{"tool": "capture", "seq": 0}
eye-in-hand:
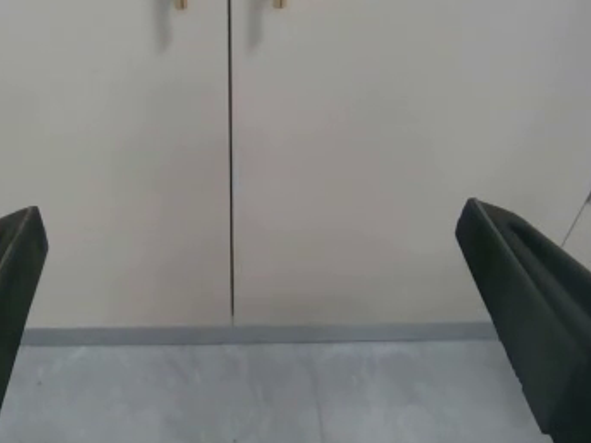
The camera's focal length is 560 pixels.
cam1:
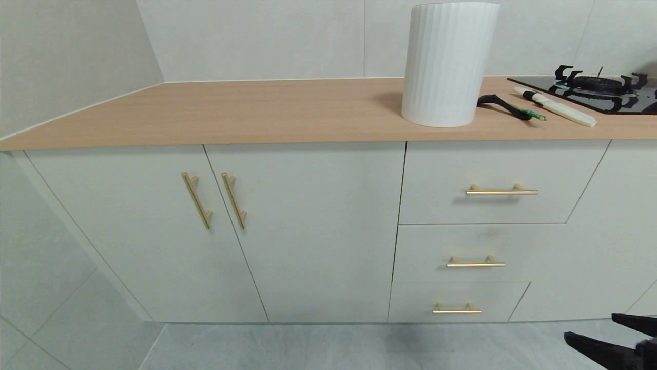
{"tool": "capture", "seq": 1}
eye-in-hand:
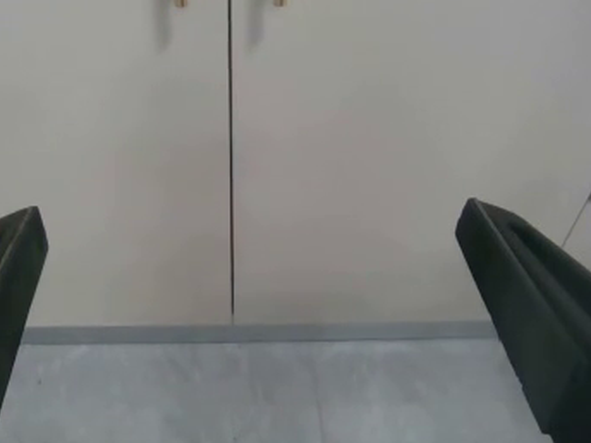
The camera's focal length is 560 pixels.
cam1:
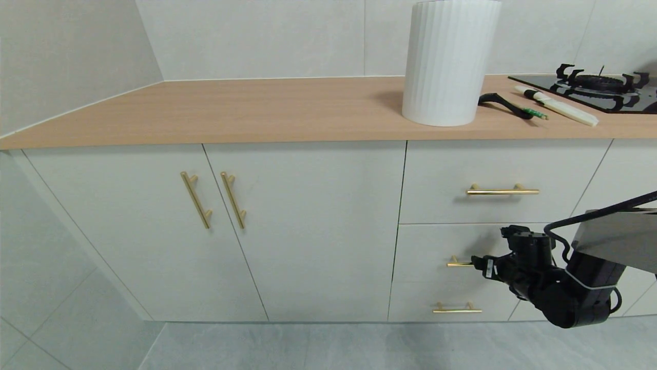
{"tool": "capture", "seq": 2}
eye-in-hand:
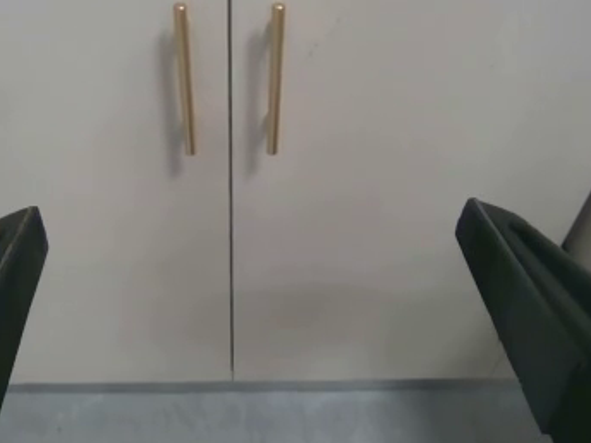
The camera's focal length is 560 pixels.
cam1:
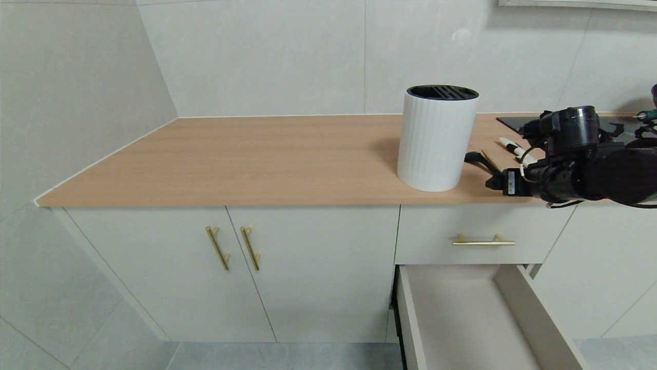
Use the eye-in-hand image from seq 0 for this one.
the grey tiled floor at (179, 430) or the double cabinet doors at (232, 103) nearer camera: the double cabinet doors
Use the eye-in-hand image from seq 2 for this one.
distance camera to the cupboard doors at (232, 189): 59.5 centimeters
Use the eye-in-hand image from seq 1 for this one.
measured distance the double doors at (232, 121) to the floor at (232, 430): 43.2 centimeters
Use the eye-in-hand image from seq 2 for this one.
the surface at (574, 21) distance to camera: 52.5 centimeters
